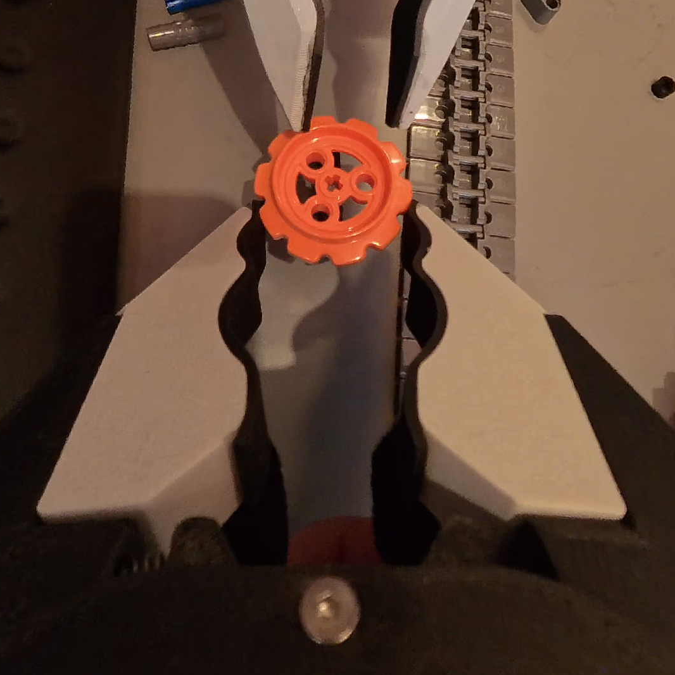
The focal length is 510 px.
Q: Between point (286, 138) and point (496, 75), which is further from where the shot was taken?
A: Point (496, 75) is further away.
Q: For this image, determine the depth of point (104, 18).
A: Somewhere near 13.8cm.
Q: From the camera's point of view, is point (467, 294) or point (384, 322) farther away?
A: Point (384, 322), I'd say.
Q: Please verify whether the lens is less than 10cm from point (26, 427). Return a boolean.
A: true
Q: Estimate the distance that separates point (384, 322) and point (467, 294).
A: roughly 6.5cm
